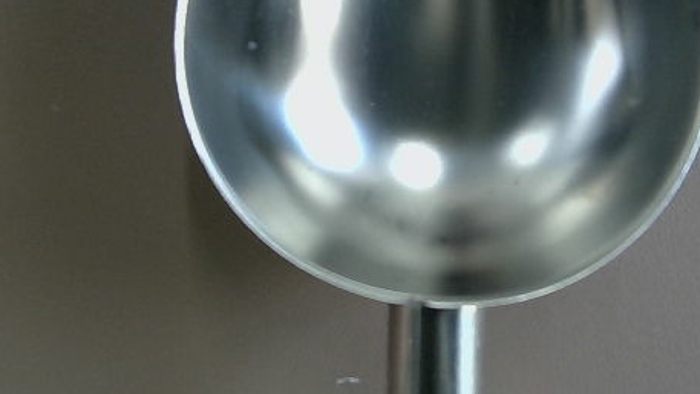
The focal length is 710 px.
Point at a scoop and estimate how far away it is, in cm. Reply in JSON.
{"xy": [448, 52], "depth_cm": 14.9}
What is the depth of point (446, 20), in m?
0.149
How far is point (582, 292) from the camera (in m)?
0.179
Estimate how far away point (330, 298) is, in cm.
17.9
